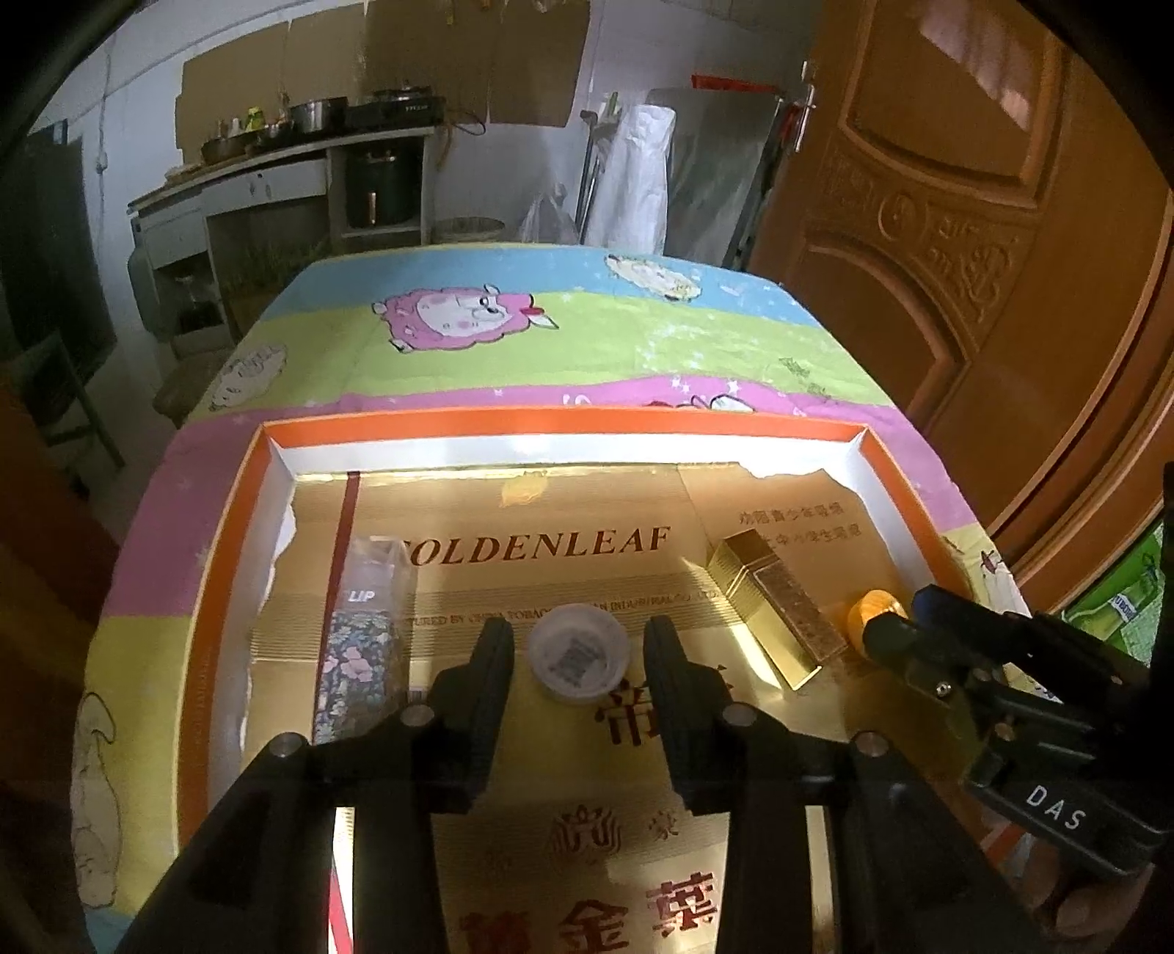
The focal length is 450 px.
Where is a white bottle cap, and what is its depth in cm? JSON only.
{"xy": [577, 650], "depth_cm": 13.1}
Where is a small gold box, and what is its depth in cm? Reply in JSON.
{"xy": [756, 581], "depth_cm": 14.8}
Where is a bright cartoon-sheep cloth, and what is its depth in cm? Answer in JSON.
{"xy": [446, 326], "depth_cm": 27.3}
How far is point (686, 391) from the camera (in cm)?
25.3
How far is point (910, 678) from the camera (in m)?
0.11
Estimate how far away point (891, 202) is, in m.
0.47
